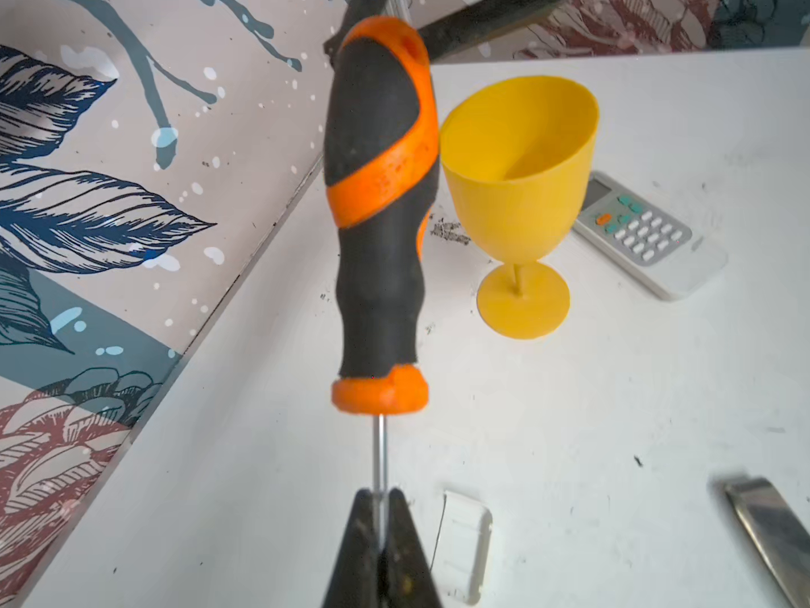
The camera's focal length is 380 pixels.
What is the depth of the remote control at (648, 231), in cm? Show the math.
Physical size ≈ 6.0 cm
Edge pixels: (624, 269), (663, 210)
Size in pixels = √((663 − 624)² + (269 − 210)²) = 71 px
Depth = focal length × physical size / size in pixels = 380 × 6.0 / 71 = 32.1 cm
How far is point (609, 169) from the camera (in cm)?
37.6
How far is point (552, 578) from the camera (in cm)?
23.3
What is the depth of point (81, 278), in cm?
36.9
